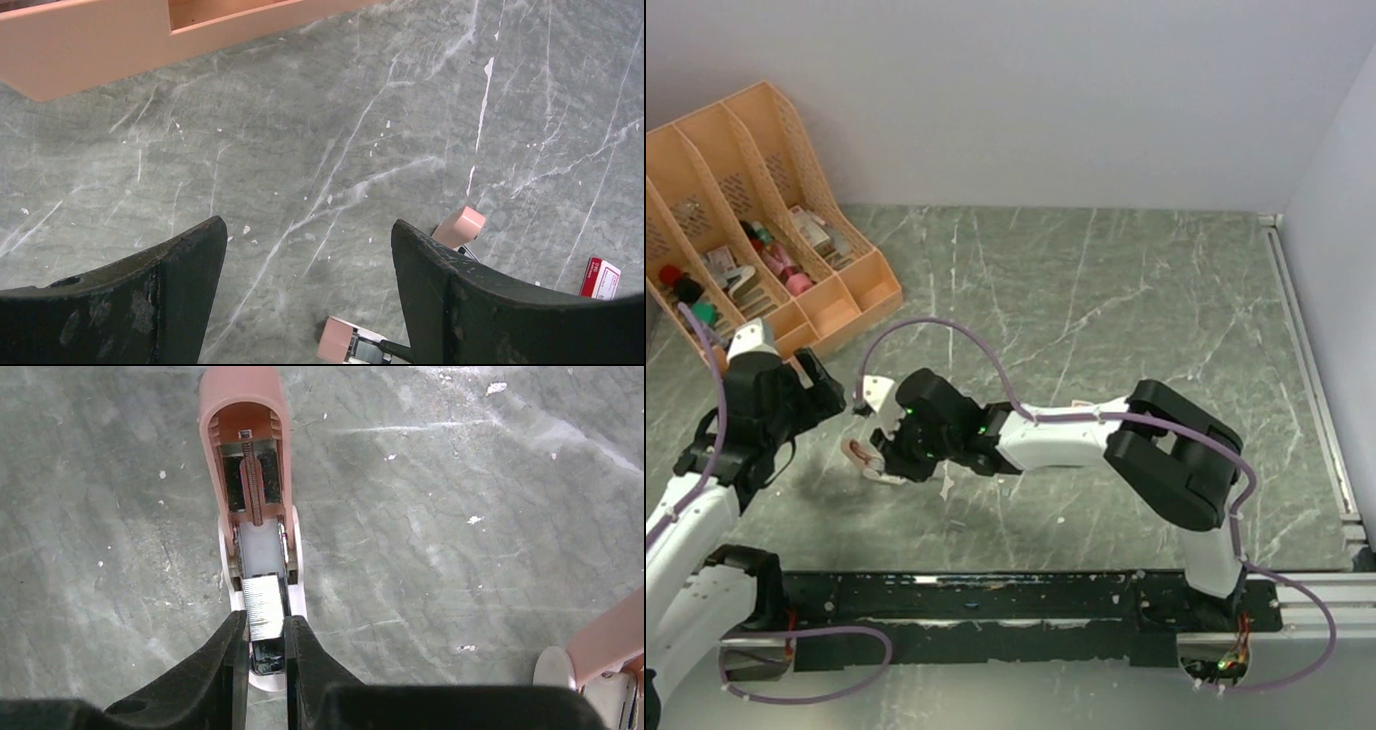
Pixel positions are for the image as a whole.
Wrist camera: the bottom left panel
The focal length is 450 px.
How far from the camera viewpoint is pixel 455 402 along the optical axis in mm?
172

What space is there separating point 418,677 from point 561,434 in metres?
0.10

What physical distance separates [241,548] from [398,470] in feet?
0.22

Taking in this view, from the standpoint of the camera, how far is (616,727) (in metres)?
0.15

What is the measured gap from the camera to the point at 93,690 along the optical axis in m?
0.17

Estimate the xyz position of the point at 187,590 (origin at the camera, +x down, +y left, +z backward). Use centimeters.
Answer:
(1.7, 5.4, -17.5)

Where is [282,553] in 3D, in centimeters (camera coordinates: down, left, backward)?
(0.2, 1.4, -15.3)

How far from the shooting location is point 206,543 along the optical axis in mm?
175

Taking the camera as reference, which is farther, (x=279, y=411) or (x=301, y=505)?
(x=301, y=505)

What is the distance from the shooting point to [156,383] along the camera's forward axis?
0.588ft

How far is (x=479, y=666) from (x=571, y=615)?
0.04m

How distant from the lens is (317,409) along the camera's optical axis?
17.5cm

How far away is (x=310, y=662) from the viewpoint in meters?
0.10

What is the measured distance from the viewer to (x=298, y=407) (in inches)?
6.92

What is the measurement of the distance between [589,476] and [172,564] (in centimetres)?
15.9

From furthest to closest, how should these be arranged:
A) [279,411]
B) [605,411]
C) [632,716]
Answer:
[605,411] → [632,716] → [279,411]

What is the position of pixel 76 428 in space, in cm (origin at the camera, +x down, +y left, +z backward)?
(-5.0, 10.2, -18.1)

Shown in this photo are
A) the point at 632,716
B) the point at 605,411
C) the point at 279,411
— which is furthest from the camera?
the point at 605,411

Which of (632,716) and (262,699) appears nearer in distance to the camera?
(632,716)

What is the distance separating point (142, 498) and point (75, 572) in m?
0.04

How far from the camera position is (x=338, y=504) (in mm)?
173

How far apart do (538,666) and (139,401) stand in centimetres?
18.3
